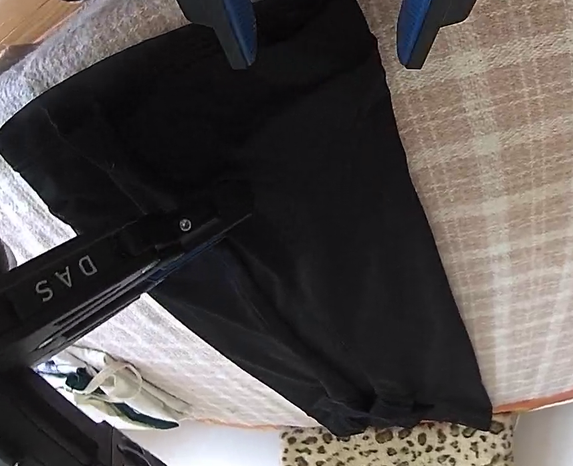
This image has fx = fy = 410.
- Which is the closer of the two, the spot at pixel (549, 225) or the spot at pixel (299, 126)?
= spot at pixel (299, 126)
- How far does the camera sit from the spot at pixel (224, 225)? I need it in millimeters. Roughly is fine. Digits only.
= 157
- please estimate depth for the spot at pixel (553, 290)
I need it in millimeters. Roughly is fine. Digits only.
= 221
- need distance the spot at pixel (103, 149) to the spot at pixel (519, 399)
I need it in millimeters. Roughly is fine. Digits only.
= 492
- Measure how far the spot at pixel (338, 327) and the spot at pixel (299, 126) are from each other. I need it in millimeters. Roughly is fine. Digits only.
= 152
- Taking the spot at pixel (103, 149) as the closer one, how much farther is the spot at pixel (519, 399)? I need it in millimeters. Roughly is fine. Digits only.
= 245
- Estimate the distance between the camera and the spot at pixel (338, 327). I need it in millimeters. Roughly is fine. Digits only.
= 257
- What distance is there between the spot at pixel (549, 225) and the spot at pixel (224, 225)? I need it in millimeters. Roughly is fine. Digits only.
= 155
